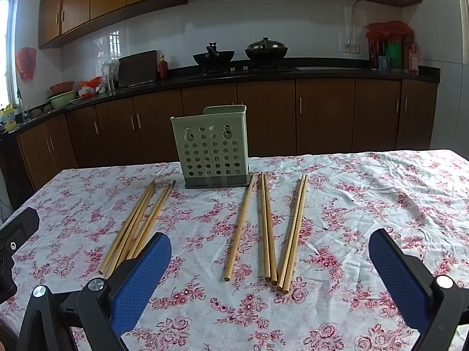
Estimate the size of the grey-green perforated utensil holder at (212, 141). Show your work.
Real size ≈ 15.5 cm
Edges: (208, 107), (212, 187)
Apparent size = √((212 − 208)² + (187 − 107)²) = 80 px
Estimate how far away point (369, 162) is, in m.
0.53
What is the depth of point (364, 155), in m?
0.56
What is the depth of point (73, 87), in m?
1.76
